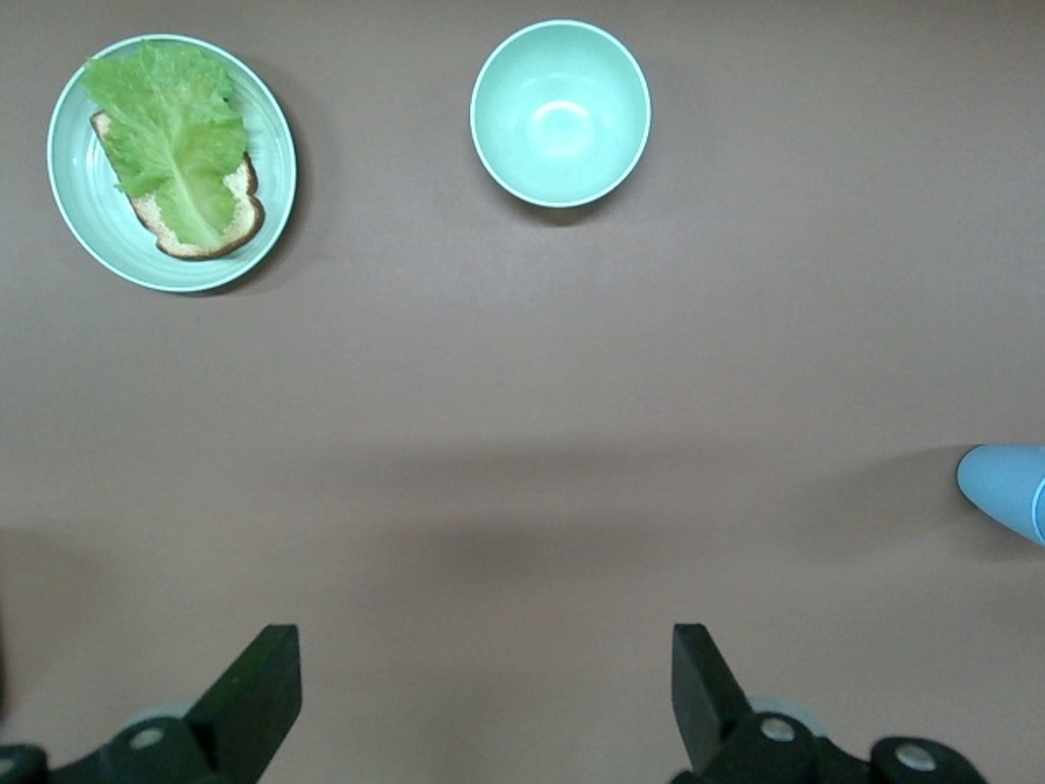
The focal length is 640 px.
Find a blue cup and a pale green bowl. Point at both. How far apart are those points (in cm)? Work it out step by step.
Blue cup: at (1000, 474), depth ≈ 50.3 cm
Pale green bowl: at (560, 97), depth ≈ 50.7 cm
Offset across the image ≈ 46.5 cm
Depth offset = 50.7 − 50.3 = 0.4 cm
Distance = √(offset across the image² + depth offset²) = √(46.5² + 0.4²) = 46.5 cm
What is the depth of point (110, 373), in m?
0.55
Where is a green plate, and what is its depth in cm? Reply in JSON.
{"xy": [100, 216], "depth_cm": 52.1}
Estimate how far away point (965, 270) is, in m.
0.54
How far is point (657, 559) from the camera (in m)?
0.57
